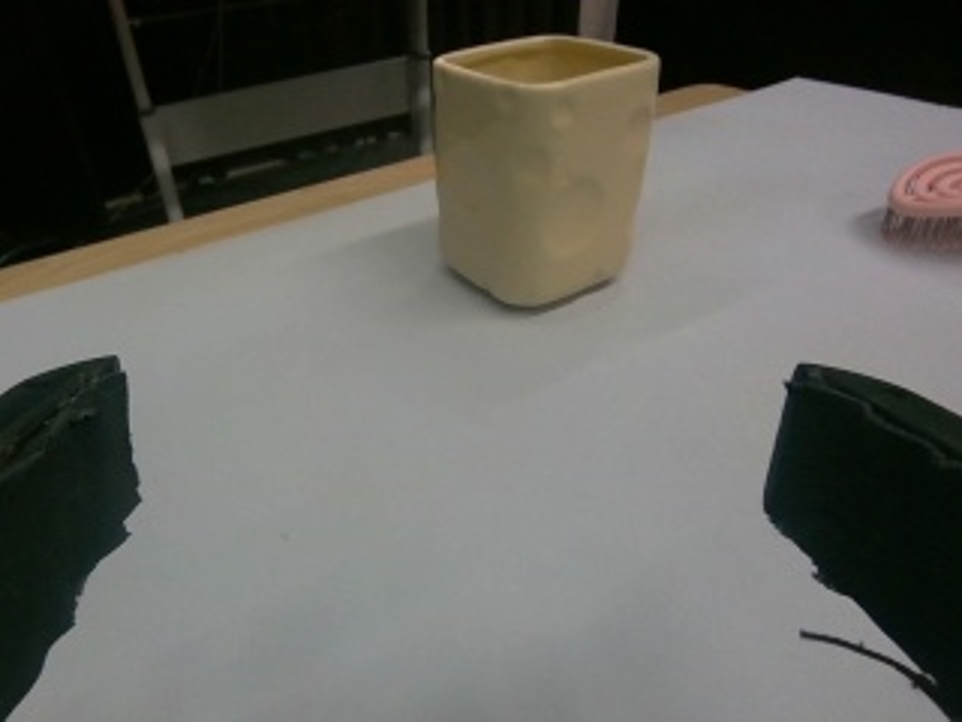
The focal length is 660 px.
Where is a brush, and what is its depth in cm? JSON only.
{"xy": [957, 200], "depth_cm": 33.6}
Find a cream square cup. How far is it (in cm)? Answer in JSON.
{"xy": [545, 97], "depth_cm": 26.3}
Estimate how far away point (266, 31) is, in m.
1.707
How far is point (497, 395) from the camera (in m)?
0.281
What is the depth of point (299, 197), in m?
0.525
